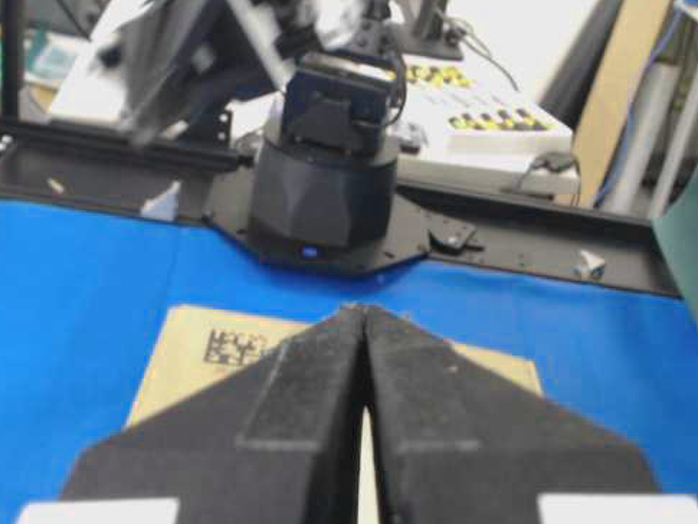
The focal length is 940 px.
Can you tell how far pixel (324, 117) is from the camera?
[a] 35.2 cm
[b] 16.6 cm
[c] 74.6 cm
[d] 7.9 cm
[c] 74.6 cm
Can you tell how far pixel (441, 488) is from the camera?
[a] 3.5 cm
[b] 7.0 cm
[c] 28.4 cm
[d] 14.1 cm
[b] 7.0 cm
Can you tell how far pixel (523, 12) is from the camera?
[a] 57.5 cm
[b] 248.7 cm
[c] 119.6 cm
[b] 248.7 cm
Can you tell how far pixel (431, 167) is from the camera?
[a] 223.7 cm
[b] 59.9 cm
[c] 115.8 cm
[c] 115.8 cm
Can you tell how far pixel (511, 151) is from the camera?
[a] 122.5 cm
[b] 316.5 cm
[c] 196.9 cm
[a] 122.5 cm
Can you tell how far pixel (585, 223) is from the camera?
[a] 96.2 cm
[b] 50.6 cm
[a] 96.2 cm
